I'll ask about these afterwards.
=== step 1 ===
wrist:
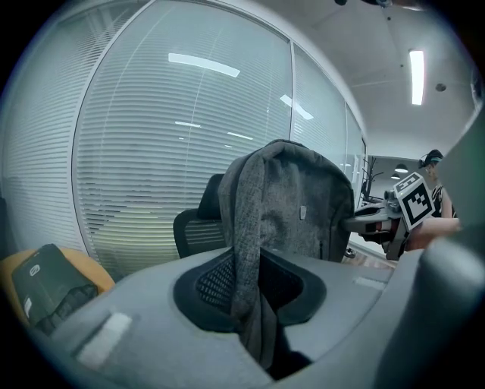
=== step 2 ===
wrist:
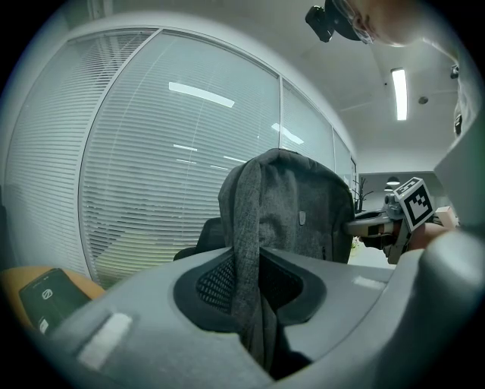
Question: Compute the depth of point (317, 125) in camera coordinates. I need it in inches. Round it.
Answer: about 39 inches

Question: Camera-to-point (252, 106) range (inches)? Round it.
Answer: about 25 inches

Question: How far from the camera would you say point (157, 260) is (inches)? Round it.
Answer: about 16 inches

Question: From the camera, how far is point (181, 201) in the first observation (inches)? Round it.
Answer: about 17 inches

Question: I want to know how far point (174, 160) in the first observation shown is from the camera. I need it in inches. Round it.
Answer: about 16 inches

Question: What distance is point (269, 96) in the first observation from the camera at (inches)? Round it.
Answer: about 20 inches

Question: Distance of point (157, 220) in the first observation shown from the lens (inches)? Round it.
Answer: about 16 inches

